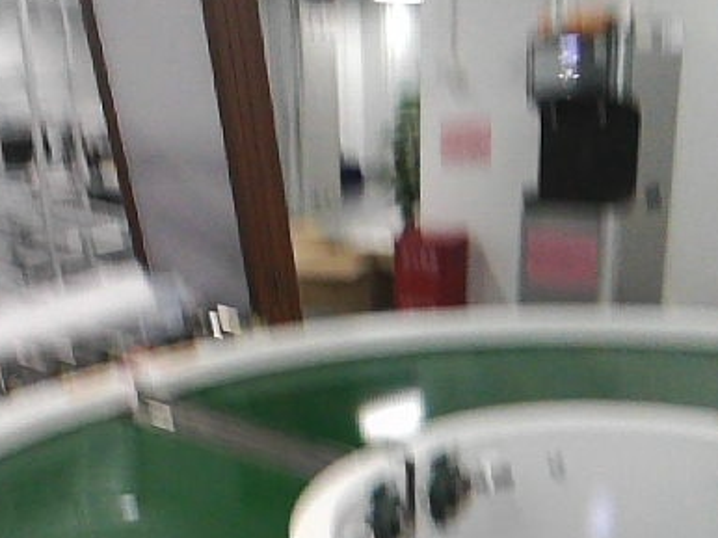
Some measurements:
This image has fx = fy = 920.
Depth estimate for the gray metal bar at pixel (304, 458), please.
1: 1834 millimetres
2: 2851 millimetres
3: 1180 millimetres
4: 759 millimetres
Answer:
3: 1180 millimetres
